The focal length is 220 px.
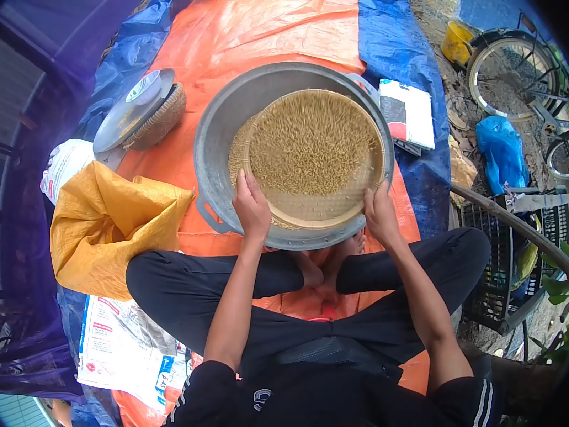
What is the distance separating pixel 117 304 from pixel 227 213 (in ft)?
2.28

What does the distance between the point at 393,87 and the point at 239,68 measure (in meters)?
0.61

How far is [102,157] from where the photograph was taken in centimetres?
64.9

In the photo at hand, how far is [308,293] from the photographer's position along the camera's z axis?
2.158 ft

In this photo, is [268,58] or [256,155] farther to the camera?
[268,58]

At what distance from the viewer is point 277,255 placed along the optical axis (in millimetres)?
589

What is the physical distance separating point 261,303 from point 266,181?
0.41m

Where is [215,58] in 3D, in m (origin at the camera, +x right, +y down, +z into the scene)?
(-0.288, -0.690, 0.754)

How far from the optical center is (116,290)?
1.294 feet

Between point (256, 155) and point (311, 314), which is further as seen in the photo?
point (311, 314)

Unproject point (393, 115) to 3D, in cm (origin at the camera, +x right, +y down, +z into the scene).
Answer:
(39.6, -34.6, 65.6)

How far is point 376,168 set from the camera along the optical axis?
0.40 meters

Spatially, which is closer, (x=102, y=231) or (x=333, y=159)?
(x=333, y=159)

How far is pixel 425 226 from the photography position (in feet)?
2.00

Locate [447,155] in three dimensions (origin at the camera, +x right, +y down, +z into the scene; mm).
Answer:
(581, -199, 593)

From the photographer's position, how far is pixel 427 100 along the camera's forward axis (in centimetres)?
63.3

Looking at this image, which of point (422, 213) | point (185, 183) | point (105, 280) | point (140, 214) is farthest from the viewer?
point (185, 183)

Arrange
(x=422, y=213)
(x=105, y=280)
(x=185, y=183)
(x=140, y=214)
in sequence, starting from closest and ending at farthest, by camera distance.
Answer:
(x=105, y=280), (x=140, y=214), (x=422, y=213), (x=185, y=183)

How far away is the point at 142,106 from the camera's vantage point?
0.71m

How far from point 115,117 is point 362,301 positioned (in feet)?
4.34

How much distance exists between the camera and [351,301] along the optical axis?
2.145 ft

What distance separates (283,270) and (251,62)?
793 mm

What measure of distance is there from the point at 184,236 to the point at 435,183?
0.88 metres
